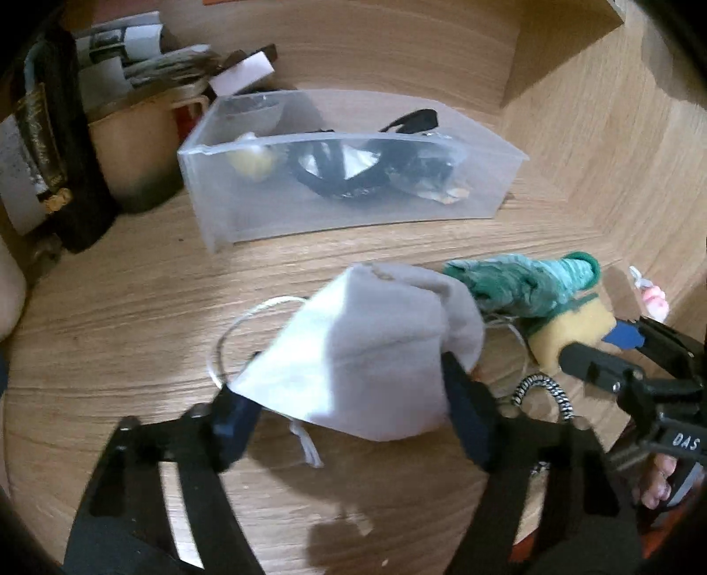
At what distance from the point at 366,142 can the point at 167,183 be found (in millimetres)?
187

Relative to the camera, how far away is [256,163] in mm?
130

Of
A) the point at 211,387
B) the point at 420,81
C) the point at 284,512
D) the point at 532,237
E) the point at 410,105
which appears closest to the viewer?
the point at 284,512

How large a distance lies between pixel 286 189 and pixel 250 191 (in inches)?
0.86

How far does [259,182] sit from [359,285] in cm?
9.5

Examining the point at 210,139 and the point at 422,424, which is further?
the point at 210,139

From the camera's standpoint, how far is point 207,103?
173 mm

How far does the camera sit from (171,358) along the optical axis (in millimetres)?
117

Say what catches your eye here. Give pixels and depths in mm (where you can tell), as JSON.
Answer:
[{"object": "clear plastic bin", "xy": [354, 208]}, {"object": "mug", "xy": [133, 146]}, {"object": "wooden side wall", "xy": [618, 146]}, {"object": "grey-white soft cloth pouch", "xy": [371, 350], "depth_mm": 86}]

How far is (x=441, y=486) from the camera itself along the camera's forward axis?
0.092 metres

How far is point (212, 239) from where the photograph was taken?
0.529ft

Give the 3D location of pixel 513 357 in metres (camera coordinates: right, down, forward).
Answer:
(0.097, 0.043, 0.140)

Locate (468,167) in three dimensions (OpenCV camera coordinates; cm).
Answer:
(8.5, -8.7, 17.4)

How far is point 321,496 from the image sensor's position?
8.7 centimetres

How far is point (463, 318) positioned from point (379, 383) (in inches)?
1.81

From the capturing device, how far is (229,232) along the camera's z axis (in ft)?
0.537

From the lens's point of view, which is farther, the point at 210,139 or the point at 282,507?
the point at 210,139

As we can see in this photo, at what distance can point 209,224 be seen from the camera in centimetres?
15.1
